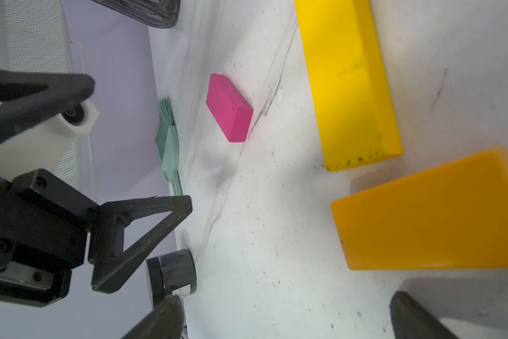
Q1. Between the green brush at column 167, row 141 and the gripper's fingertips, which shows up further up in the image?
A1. the green brush at column 167, row 141

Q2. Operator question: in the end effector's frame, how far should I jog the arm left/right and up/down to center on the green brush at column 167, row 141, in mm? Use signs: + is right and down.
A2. [-211, +37]

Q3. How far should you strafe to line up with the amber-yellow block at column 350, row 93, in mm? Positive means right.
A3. +26

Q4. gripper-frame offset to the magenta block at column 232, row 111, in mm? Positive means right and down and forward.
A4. [-42, -52, +115]

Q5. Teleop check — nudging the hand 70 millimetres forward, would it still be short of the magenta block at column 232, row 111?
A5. yep

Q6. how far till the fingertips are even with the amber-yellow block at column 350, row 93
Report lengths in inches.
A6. 1.3

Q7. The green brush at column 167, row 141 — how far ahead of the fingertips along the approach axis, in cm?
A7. 31.8

